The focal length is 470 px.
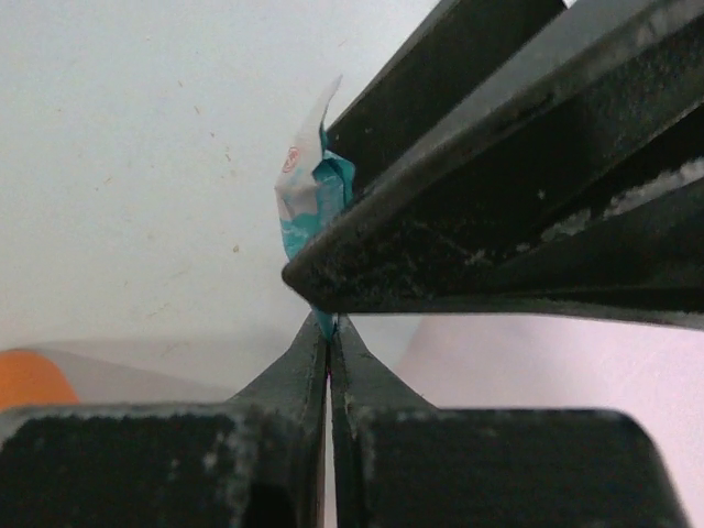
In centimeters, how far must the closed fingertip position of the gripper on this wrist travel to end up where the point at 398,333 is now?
32.1

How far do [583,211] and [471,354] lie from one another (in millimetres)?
393

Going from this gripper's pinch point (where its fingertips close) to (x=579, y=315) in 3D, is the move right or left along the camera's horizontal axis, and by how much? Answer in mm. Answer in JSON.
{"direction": "right", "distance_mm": 48}

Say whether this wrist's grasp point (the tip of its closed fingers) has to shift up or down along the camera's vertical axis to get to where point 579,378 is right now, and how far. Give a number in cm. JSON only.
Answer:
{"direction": "down", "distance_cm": 7.6}

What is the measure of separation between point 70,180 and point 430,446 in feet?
0.744

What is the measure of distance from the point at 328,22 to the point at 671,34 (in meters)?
0.257

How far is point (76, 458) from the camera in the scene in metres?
0.031

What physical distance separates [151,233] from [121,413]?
9.12 inches

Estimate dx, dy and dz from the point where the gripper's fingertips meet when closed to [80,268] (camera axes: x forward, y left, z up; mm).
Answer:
(75, 125, 15)

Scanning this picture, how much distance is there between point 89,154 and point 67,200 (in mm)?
24

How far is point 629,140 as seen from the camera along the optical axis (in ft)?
0.216

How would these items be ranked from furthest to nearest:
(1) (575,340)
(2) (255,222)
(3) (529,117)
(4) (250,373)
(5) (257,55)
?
1. (1) (575,340)
2. (4) (250,373)
3. (2) (255,222)
4. (5) (257,55)
5. (3) (529,117)

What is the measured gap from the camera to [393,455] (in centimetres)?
3.2

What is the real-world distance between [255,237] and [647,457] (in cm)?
27.7

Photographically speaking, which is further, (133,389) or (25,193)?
(133,389)

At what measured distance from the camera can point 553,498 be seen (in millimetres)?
30

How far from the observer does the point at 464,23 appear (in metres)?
0.112

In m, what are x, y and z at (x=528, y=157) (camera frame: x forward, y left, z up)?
(0.067, -0.025, 0.015)

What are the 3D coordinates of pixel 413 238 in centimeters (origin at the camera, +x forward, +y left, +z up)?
(7.7, -1.0, 0.4)

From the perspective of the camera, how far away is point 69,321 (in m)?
0.229

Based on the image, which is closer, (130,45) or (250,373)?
(130,45)

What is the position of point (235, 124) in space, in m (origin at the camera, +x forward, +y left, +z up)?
(0.258, 0.064, 0.077)

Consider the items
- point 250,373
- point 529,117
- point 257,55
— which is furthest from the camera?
point 250,373

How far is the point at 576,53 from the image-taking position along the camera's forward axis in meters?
0.056

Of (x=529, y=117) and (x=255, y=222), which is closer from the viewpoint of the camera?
(x=529, y=117)

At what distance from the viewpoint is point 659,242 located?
7.5cm

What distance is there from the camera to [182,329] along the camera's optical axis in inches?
10.99
